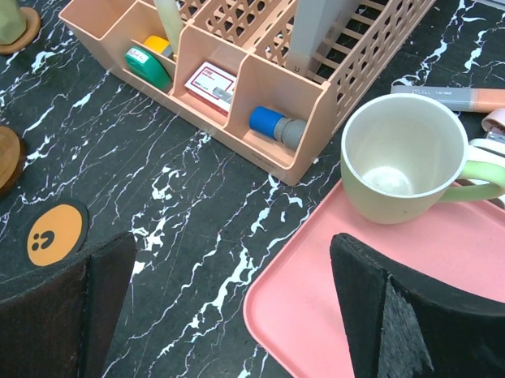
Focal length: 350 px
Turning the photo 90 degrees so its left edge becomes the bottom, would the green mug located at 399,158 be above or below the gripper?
Above
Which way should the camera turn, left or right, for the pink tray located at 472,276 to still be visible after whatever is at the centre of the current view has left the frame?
Right
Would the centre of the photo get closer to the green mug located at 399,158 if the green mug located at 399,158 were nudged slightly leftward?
Yes
